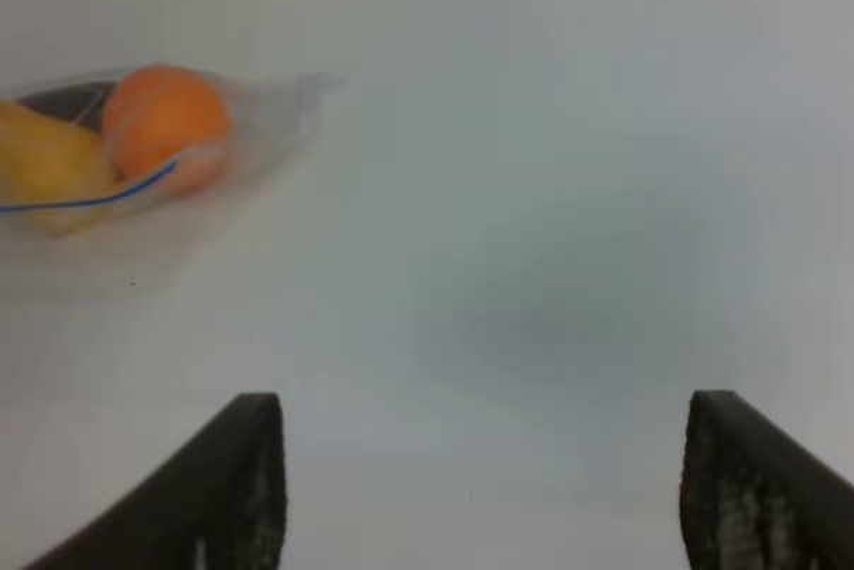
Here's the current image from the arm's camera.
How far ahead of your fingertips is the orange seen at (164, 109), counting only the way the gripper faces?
39.8 cm
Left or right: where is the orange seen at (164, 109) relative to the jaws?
left
